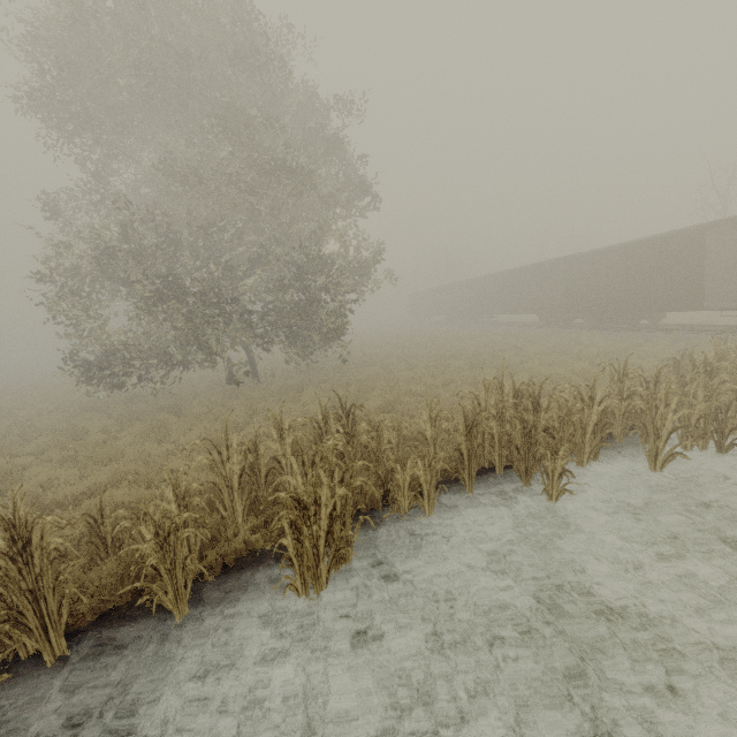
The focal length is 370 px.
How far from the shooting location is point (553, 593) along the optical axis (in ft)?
15.4

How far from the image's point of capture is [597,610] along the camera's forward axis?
4430 mm

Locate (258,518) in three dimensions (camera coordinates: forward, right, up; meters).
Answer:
(6.29, -1.88, -2.56)

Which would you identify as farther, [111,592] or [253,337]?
[253,337]

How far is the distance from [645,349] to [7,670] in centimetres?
2048

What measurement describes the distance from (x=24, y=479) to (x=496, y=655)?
11409mm

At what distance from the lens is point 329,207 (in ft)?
58.2

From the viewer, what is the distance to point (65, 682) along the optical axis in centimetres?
405

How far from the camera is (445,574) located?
5.15 meters

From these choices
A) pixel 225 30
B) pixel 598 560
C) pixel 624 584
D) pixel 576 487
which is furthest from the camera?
pixel 225 30

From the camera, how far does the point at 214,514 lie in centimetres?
603

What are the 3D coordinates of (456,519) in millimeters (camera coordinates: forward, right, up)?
(6254, 1495, -2570)

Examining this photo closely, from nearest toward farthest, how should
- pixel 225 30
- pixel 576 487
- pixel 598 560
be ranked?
pixel 598 560 < pixel 576 487 < pixel 225 30

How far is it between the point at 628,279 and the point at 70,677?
81.4 ft

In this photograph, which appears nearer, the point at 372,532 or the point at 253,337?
the point at 372,532

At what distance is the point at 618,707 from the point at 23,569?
6.47 metres

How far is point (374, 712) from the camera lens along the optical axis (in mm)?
3551

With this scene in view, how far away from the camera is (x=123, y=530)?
576 cm

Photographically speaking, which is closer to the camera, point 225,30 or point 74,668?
point 74,668

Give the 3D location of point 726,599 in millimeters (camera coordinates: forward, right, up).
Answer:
(4414, 4283, -2766)

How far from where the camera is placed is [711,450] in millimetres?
7688

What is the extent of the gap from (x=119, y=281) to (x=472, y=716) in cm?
1756

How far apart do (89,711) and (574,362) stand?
17.2 m
